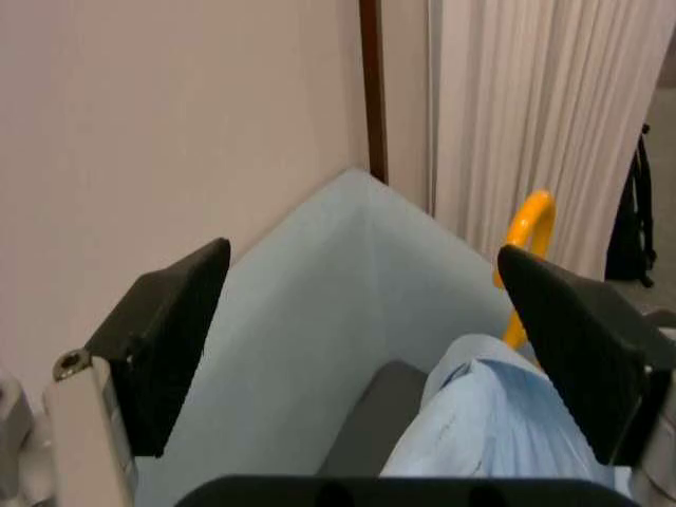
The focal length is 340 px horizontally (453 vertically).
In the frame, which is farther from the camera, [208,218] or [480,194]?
[480,194]

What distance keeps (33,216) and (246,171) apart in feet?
0.982

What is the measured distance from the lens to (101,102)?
0.417 meters

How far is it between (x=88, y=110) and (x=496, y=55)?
0.946 m

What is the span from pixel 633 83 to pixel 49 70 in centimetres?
112.6

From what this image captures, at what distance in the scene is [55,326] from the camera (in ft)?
1.383

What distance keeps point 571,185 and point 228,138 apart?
0.956 metres

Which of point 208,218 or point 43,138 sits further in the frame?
point 208,218

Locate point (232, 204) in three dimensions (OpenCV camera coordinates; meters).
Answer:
(-0.178, -0.066, 0.600)

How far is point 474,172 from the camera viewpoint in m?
1.113

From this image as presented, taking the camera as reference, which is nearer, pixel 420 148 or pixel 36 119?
pixel 36 119

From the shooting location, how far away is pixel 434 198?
127.9 cm

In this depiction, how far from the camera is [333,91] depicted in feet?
2.482

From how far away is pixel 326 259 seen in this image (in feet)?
2.214

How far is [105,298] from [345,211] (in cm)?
43.4

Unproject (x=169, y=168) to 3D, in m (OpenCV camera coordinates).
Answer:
(-0.241, -0.094, 0.499)

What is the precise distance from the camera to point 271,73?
2.014 ft

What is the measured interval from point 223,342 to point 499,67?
2.919 feet

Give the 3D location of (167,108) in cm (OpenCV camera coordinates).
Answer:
(-23.5, -15.4, 48.1)

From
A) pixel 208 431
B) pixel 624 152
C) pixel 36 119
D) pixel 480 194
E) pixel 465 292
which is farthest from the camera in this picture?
pixel 480 194

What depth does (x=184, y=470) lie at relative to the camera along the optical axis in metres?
0.480

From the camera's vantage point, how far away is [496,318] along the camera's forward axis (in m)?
0.668

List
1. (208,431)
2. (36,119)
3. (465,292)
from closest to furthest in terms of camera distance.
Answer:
(36,119), (208,431), (465,292)
